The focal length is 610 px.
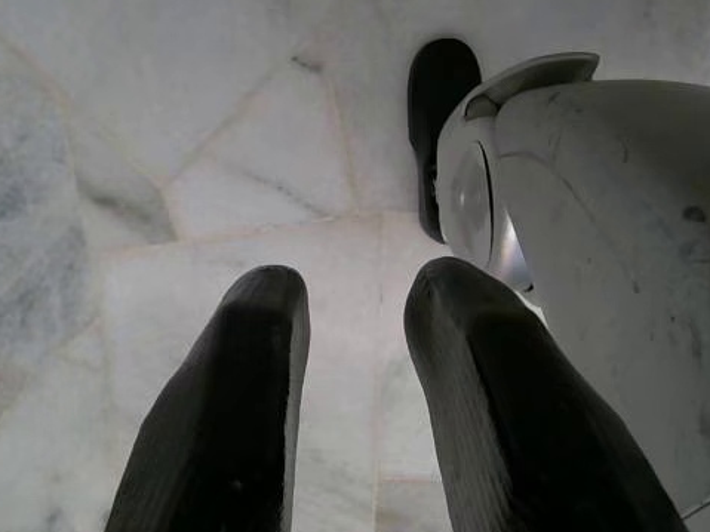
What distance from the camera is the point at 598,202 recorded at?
0.478 feet

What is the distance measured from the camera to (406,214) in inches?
24.89

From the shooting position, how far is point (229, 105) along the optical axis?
60.0cm

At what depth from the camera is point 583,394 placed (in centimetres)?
6.6

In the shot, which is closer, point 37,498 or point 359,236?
point 359,236

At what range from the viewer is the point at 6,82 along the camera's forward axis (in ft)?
1.957

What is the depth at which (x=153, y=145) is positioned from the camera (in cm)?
61.4

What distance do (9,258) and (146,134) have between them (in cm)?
22.0

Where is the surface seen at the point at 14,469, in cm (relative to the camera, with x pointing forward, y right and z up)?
(74.1, -43.1, -25.7)

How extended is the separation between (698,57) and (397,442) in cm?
50.3

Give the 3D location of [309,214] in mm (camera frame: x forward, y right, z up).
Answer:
(634, -49, 55)

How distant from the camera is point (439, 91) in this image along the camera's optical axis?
573 mm

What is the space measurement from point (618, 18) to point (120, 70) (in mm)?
488

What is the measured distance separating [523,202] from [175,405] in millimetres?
158

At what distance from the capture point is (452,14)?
0.573 m

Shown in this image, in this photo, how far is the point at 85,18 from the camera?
0.576 m

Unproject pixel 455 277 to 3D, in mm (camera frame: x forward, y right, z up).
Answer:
(88, 14, -2)

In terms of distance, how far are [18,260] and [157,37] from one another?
0.975 feet

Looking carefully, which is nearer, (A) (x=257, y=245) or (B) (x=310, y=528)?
(A) (x=257, y=245)

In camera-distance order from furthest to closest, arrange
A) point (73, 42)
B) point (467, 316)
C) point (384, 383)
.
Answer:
point (384, 383) → point (73, 42) → point (467, 316)

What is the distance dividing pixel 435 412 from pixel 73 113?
62.7cm

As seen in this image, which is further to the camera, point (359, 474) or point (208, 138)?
point (359, 474)

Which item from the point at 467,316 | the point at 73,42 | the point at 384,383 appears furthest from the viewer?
the point at 384,383
